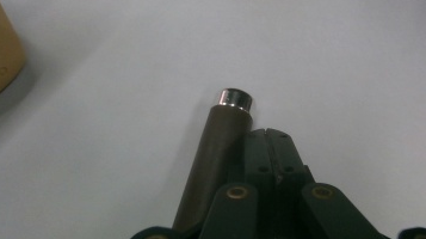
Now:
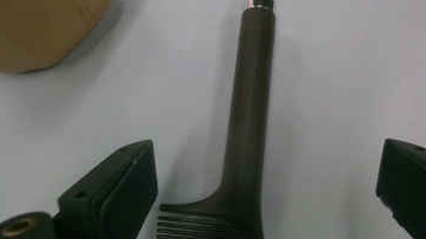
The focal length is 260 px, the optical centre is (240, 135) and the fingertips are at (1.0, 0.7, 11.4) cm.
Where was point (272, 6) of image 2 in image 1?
[250, 105]
